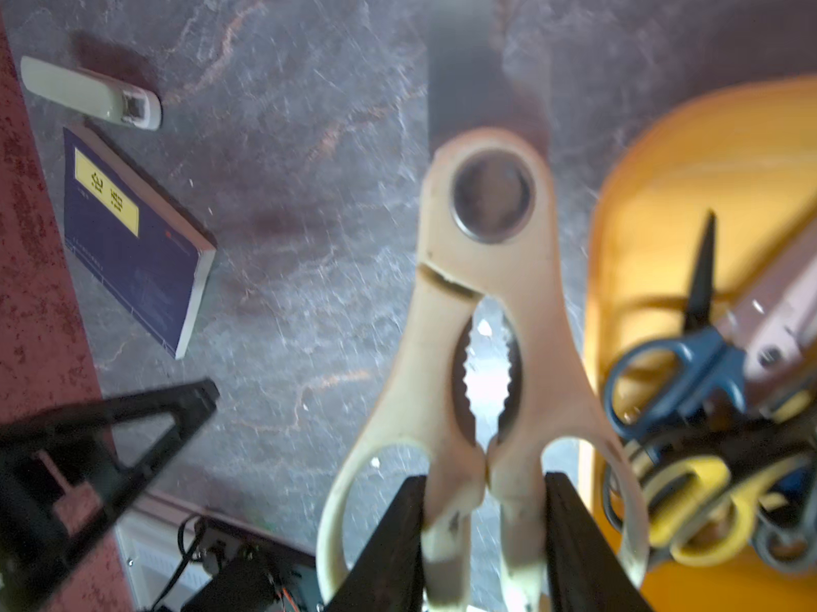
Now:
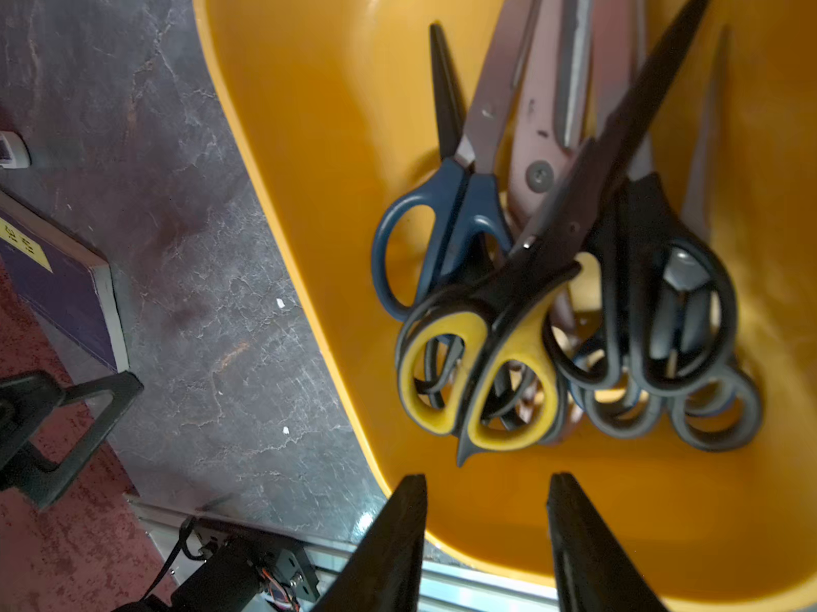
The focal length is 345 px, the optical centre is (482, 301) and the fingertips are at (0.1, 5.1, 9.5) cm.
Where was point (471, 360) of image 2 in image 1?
[702, 495]
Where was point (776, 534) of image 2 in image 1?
out of view
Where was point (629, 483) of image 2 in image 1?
[775, 603]
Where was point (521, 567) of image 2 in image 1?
out of view
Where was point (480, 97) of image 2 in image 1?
[755, 293]
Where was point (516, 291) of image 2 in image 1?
[755, 453]
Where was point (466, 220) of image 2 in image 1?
[715, 378]
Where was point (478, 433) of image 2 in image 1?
[678, 549]
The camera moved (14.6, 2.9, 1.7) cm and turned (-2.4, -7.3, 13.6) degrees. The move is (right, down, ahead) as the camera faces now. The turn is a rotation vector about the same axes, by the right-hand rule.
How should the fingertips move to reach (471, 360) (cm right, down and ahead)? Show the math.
In image 1: (702, 495)
Lens distortion: small
Corrected for the turn = (702, 495) rotated by (2.4, 7.3, -13.6) degrees = (807, 429)
Disparity in x = 807 − 471 = 336 px
Pixels from centre = 807 − 482 = 325 px
Depth = (focal length × move right − pixels from centre × move ahead) ÷ disparity = (345 × 14.6 − 325 × 1.7) ÷ 336 = (5037 − 552.5) ÷ 336 = 4484.5 ÷ 336 = 13.3 cm
Right of the camera ≈ -0.4 cm
Down from the camera ≈ 2.1 cm
From the fingertips = (right, down, depth) − fingertips = (-0.4, 2.1, 13.3) − (0.1, 5.1, 9.5) = (-0.5, -3.0, 3.8) cm
Would closing now pinch that exact spot? no
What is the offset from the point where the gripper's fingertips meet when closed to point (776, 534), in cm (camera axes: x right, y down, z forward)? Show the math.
In image 1: out of view, so can't triangulate
Depth by eye ≈ 10.7 cm
Right of the camera ≈ 9.1 cm
Down from the camera ≈ 6.8 cm
From the fingertips = (right, down, depth) − fingertips = (9.1, 6.8, 10.7) − (0.1, 5.1, 9.5) = (9.0, 1.7, 1.2) cm
Would closing now pinch that exact spot? no
